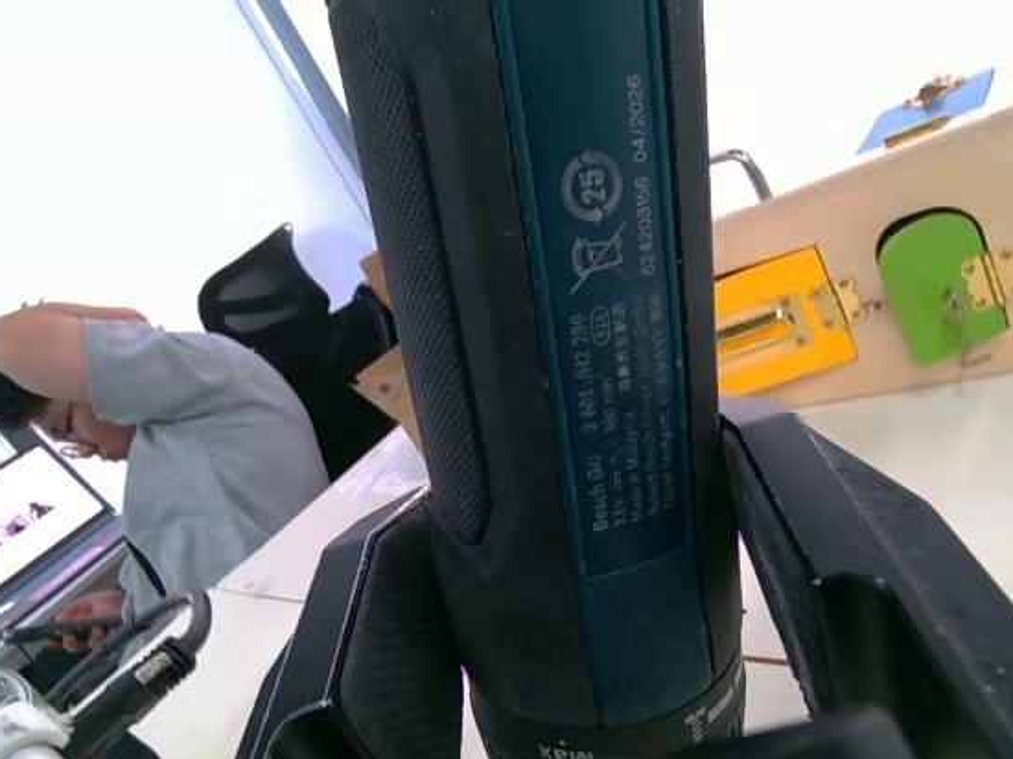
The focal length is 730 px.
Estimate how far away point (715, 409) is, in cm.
7.4
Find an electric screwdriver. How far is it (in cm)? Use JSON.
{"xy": [533, 129], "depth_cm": 5.8}
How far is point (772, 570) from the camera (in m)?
0.066
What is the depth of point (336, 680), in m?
0.062
